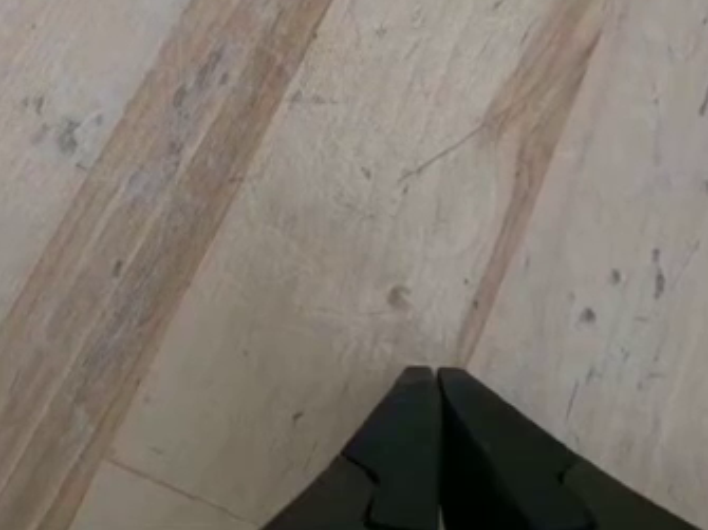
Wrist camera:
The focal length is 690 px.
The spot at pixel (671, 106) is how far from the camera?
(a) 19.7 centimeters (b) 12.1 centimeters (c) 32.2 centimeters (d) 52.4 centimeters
b

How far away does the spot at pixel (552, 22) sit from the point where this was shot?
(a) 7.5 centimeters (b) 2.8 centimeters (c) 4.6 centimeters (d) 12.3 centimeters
d

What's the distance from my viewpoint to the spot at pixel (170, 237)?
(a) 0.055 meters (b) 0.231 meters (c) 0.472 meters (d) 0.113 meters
d

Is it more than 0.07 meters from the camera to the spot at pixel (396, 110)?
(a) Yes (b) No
a

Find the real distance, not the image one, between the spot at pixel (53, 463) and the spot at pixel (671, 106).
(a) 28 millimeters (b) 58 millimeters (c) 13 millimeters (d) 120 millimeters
d

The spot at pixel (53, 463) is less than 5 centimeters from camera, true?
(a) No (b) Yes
a

